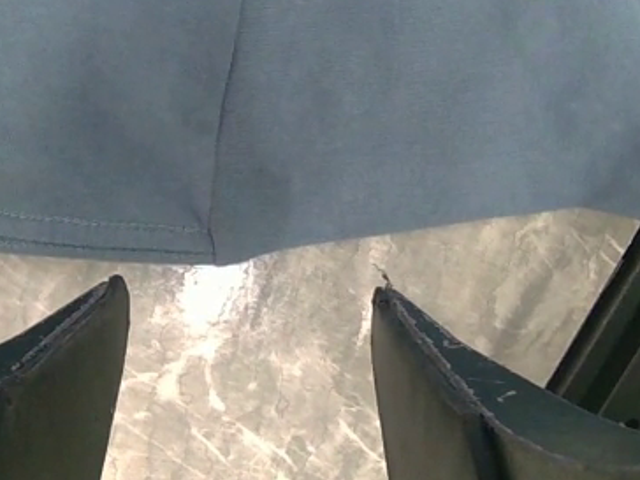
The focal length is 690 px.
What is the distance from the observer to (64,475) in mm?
108

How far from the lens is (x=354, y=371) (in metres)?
0.23

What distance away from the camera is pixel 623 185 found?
0.23 m

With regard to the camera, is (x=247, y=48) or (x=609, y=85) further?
(x=609, y=85)

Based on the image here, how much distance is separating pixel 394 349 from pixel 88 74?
4.34 inches

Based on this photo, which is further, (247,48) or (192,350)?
(192,350)

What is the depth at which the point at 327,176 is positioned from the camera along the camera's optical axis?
20.3 cm

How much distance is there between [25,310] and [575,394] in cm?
18.7

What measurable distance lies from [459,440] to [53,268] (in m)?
0.14

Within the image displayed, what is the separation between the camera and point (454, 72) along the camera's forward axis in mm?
203

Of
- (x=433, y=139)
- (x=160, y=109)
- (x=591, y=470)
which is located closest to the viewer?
(x=591, y=470)

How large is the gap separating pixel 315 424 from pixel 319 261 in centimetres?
5.8

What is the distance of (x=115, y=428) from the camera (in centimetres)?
21.2

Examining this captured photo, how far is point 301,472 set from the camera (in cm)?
23.5

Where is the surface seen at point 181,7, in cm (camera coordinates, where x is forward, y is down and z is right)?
(17.8, -6.1, -3.6)

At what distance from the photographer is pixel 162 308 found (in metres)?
0.20

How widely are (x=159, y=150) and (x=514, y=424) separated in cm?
13.5

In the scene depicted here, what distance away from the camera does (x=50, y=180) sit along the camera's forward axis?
0.18 m

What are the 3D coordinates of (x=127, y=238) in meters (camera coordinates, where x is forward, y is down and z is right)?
(0.194, -0.001, -0.055)

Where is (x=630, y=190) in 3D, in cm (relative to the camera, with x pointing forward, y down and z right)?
(23.0, -1.6, 10.1)

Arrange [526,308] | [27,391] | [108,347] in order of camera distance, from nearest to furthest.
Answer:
[27,391] < [108,347] < [526,308]

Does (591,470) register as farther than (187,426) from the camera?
No
